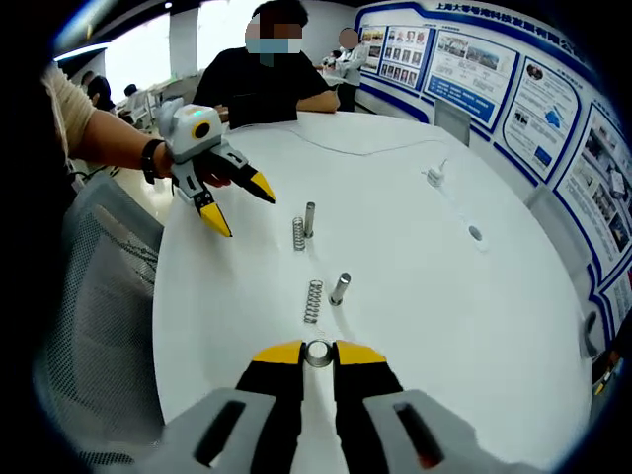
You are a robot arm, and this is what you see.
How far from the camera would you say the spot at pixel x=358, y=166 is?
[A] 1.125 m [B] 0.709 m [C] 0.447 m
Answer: [C] 0.447 m
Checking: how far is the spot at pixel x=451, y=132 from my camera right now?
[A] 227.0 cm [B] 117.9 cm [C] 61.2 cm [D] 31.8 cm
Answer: [B] 117.9 cm
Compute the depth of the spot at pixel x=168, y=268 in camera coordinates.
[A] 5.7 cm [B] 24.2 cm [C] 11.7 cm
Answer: [B] 24.2 cm
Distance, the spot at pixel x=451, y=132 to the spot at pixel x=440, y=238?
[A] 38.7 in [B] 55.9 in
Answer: [B] 55.9 in
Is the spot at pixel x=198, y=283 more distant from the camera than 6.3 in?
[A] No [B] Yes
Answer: [B] Yes
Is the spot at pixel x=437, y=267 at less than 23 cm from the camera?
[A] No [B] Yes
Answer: [A] No
